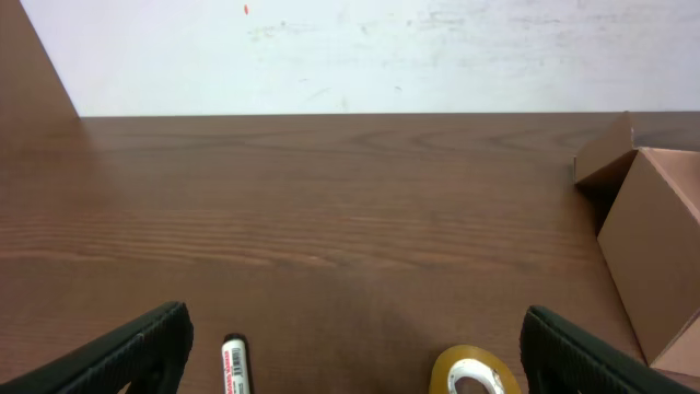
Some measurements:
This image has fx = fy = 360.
### Camera view: the tape roll near [465, 361] left or right of the gripper?
For the tape roll near [465, 361], it's right.

### Measured only along the gripper's pointing direction, how far away from the fingertips is the tape roll near [465, 361]? A rough figure will do.
4 in.

